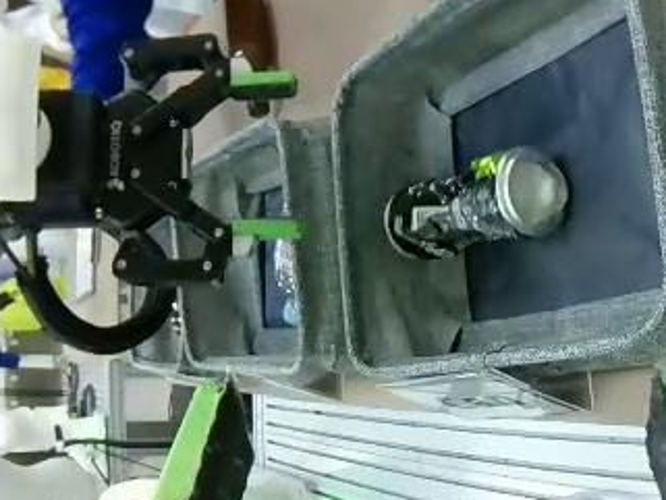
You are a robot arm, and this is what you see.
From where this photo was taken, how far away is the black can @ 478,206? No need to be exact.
approximately 45cm

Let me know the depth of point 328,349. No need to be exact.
approximately 62cm

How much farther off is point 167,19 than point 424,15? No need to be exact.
approximately 98cm

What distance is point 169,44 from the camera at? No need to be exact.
approximately 42cm

